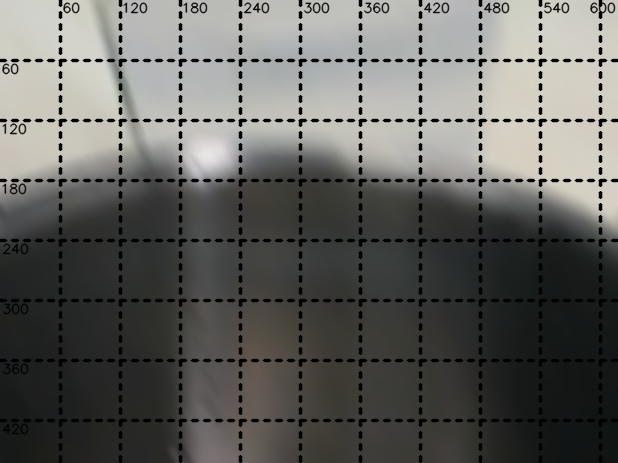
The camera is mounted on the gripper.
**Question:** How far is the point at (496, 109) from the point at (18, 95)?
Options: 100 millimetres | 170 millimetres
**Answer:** 170 millimetres

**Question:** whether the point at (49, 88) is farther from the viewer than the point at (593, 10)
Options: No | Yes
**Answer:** No

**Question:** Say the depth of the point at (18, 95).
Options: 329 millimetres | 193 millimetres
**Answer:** 329 millimetres

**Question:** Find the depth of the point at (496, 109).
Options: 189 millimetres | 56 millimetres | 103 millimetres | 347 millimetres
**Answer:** 347 millimetres

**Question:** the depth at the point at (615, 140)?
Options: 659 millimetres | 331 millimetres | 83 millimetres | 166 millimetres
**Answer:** 331 millimetres

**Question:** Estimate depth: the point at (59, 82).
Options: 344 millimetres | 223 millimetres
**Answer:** 344 millimetres

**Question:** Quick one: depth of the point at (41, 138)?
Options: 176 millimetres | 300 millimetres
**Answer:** 300 millimetres

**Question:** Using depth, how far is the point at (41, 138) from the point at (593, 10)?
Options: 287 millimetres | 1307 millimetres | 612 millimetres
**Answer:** 287 millimetres

